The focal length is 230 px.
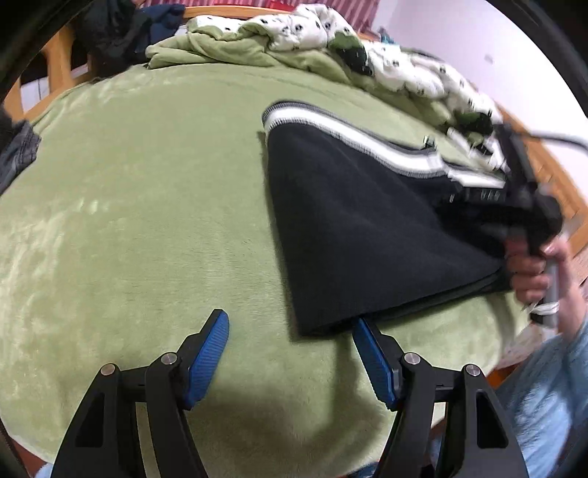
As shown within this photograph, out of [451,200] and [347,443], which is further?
[451,200]

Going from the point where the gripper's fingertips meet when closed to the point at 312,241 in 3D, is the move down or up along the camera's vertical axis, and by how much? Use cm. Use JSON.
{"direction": "up", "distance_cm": 4.3}

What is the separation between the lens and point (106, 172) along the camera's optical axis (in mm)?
157

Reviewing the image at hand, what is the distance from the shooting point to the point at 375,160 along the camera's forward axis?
0.22 metres

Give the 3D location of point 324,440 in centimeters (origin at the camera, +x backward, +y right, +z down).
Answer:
(-9.1, 1.8, 9.9)

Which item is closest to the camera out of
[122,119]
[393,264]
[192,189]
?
[393,264]

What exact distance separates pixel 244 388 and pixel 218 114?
1.034ft

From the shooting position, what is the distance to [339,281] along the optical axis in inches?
4.83

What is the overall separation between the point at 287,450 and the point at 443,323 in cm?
15.1

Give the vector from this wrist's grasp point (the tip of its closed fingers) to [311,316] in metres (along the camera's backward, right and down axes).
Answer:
(0.011, 0.012, -0.002)

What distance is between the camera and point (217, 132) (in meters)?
0.23

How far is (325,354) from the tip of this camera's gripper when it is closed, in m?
0.03

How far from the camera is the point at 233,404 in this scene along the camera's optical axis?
0.305 feet

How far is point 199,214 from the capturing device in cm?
15.2

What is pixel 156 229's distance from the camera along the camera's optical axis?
0.446 feet

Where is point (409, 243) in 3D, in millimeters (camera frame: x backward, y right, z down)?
(-152, 89, -9)

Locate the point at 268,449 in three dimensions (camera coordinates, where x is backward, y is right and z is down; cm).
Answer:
(-8.3, -1.1, 9.8)

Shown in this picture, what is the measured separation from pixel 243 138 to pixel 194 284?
0.597 ft

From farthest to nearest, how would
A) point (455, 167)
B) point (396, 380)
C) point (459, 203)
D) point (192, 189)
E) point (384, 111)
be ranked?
1. point (384, 111)
2. point (455, 167)
3. point (459, 203)
4. point (192, 189)
5. point (396, 380)

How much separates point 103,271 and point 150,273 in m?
0.04

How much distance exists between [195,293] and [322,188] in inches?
4.36

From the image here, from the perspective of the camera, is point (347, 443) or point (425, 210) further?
point (425, 210)

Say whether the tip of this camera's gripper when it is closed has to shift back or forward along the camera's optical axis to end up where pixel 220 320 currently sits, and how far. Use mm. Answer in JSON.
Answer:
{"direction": "back", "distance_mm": 28}

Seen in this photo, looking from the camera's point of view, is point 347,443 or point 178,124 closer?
point 347,443

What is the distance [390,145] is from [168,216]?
10.91 inches

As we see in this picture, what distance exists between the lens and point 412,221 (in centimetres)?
18.6

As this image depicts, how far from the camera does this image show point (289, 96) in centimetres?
36.4
